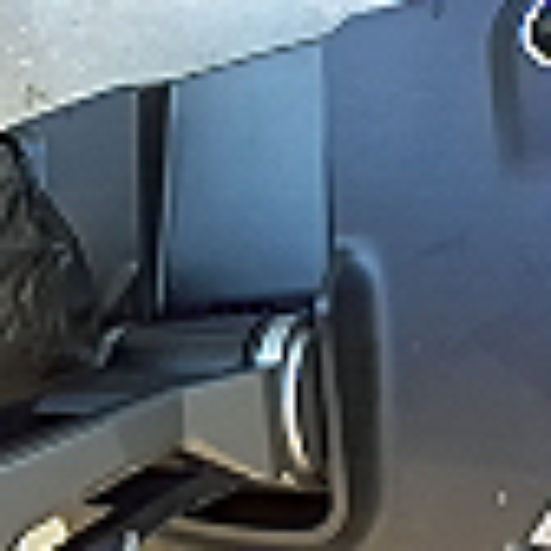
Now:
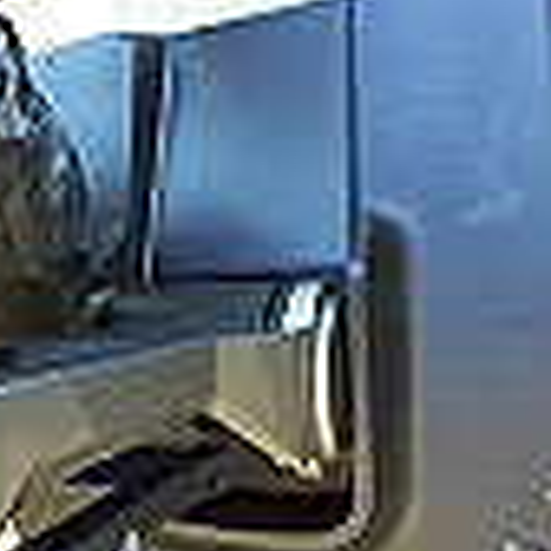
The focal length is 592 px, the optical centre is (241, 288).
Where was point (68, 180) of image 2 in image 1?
[69, 265]
